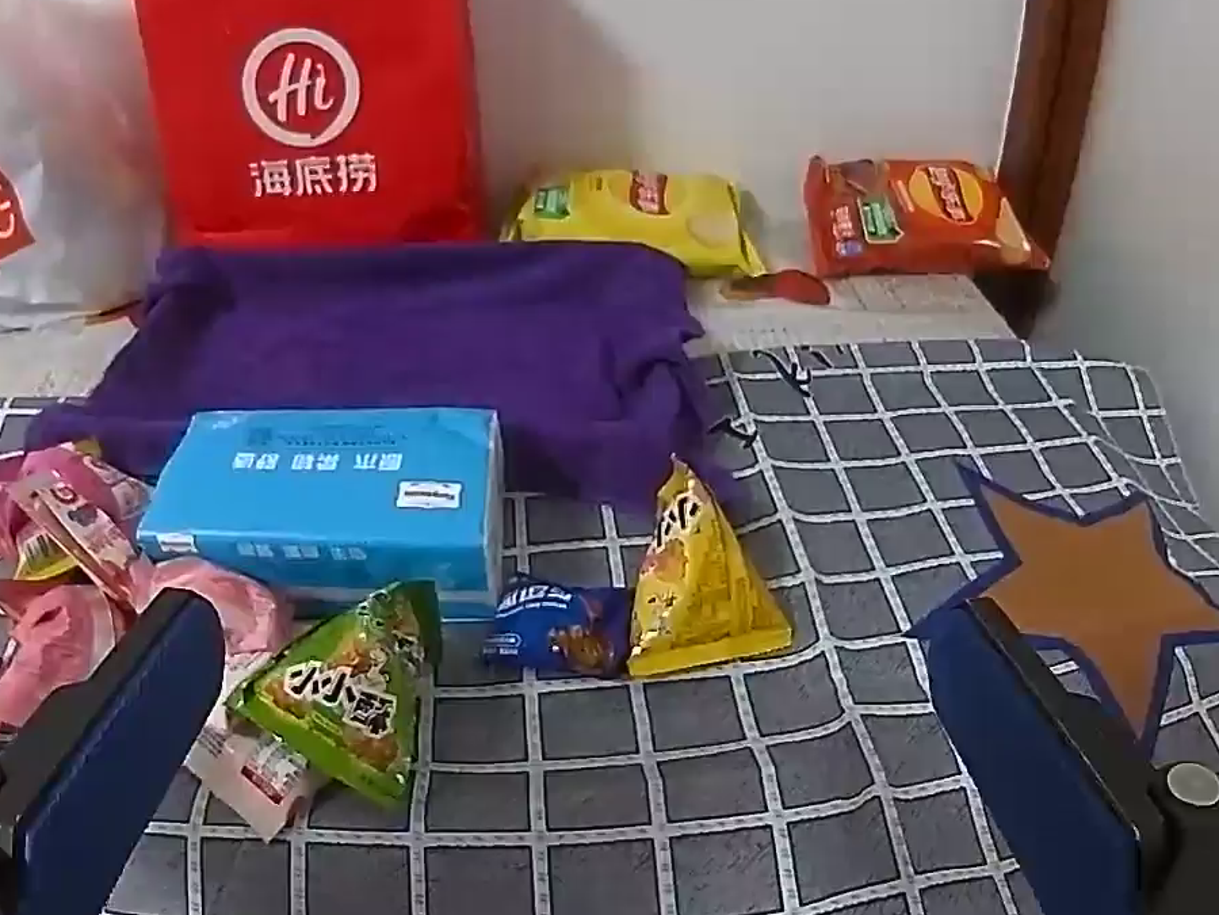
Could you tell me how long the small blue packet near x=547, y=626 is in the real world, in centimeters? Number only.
5.6
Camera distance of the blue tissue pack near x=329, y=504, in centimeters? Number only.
33.3
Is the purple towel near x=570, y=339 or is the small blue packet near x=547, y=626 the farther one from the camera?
purple towel
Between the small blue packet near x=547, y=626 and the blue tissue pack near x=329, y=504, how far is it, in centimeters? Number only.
10.3
